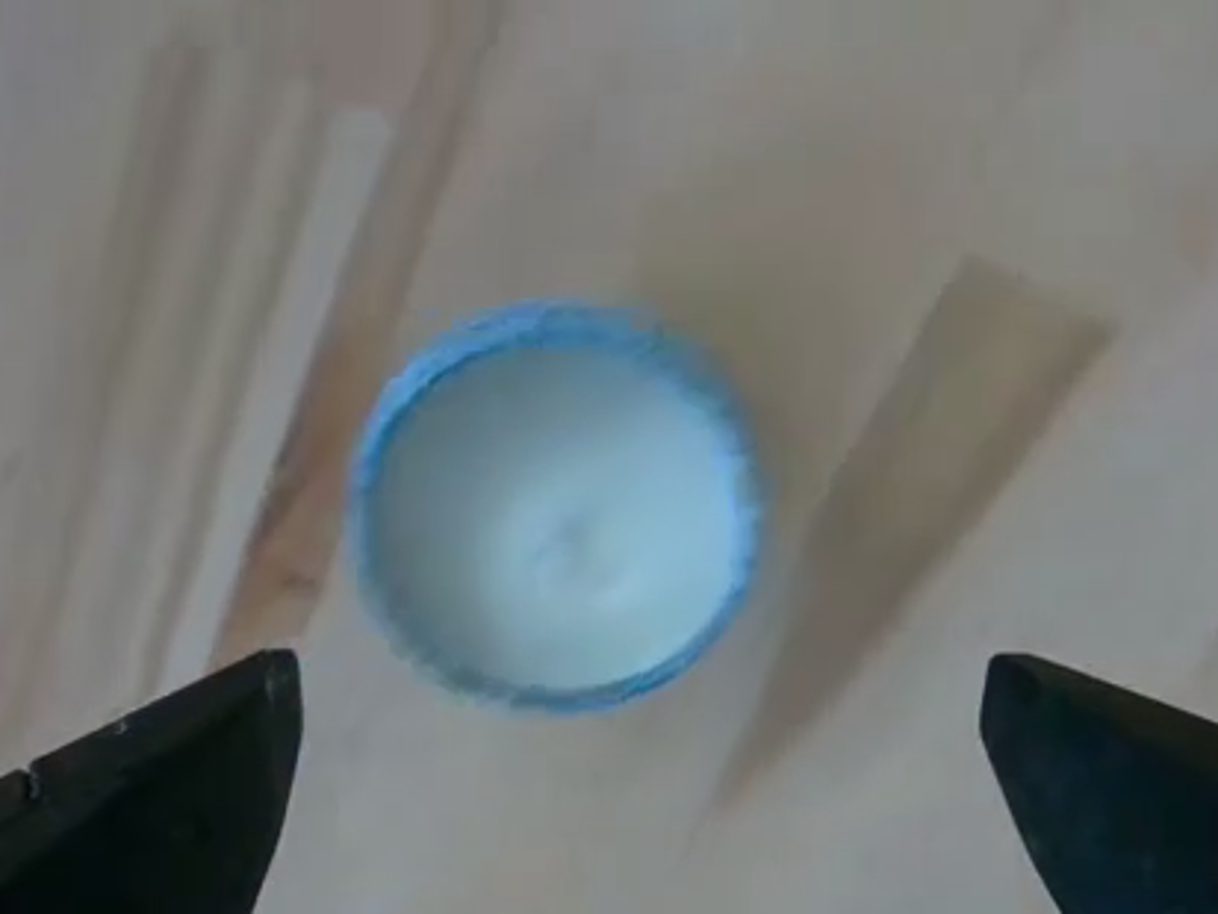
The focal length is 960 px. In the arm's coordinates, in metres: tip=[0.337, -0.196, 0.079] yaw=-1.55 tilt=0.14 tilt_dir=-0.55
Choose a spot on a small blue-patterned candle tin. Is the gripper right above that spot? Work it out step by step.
Small blue-patterned candle tin: pixel (555, 499)
Going straight down, the gripper lands at: (591, 587)
Error right in the picture ≈ -0.006 m
Error up in the picture ≈ 0.015 m
Picture right, in the arm's axes = (cos(yaw), sin(yaw)) = (cos(-1.55), sin(-1.55)) = (0.021, -1.000)
Picture up, in the arm's axes = (-sin(yaw), cos(yaw)) = (1.000, 0.021)
Move = error right × picture right + error up × picture up = -0.006 × (0.021, -1.000) + 0.015 × (1.000, 0.021) = (0.015, 0.006) m
Target = tip + move = (0.337, -0.196) + (0.015, 0.006) = (0.352, -0.190) m
Length of the move = √(0.015² + 0.006²) = 0.016 m
Lined up (within 0.02 m)? 0.016 < 0.02, so yes
